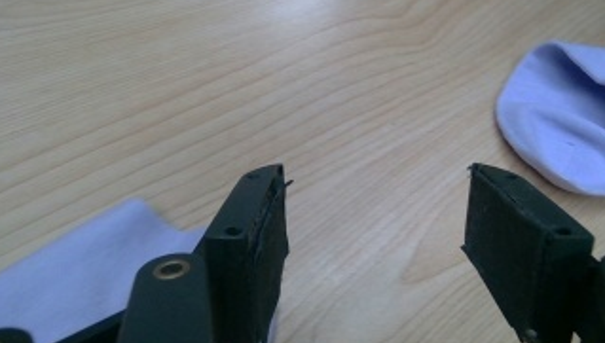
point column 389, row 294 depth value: 153 millimeters
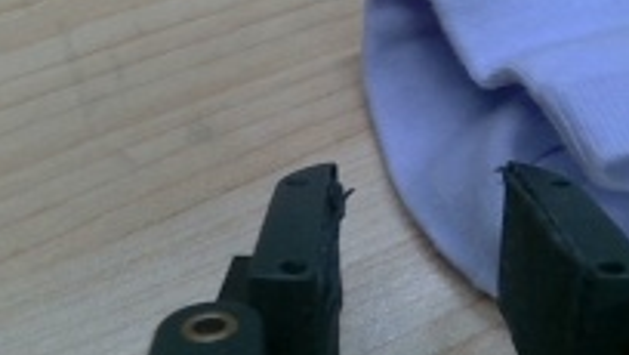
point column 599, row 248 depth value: 74 millimeters
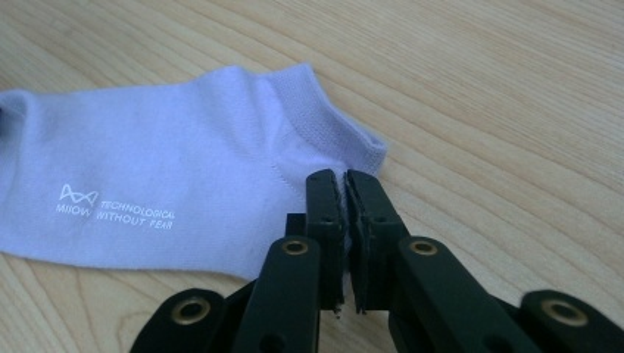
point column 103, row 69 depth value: 157 millimeters
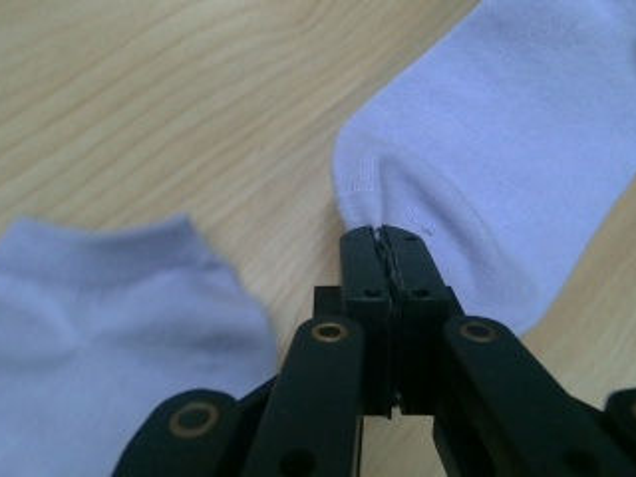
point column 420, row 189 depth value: 128 millimeters
